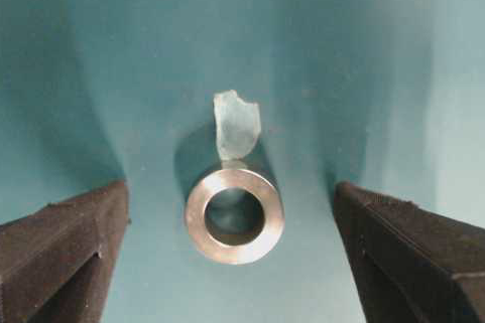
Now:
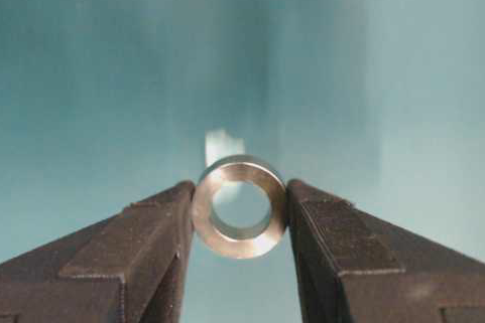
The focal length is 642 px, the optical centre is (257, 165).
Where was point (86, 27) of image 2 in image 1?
out of view
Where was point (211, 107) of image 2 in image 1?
[222, 50]
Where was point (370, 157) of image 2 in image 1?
[414, 116]
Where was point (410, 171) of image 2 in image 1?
[461, 133]
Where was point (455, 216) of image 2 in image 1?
out of view
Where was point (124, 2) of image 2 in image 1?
out of view
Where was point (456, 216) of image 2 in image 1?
out of view
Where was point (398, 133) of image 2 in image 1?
[450, 87]
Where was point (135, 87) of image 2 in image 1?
[129, 23]
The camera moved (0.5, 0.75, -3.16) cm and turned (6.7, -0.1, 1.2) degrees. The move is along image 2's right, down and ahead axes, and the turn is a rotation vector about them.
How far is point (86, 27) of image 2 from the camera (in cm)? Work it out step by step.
Same point in image 1: out of view, so can't triangulate
Depth ≈ 17.5 cm
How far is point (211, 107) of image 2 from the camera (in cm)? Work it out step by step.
Same point in image 1: (222, 50)
Lens distortion: small
Corrected for the turn = (222, 50) rotated by (-6.7, 0.1, -1.2) degrees = (222, 127)
Shift in y = 127 - 107 = 20 px
Pixels from centre = 127 - 165 = -38 px
Depth = (focal length * move down - pixels from centre * move ahead) / shift = (642 * 0.75 - (-38) * (-3.16)) / 20 = (481.5 - 120.08) / 20 = 361.42 / 20 = 18.1 cm
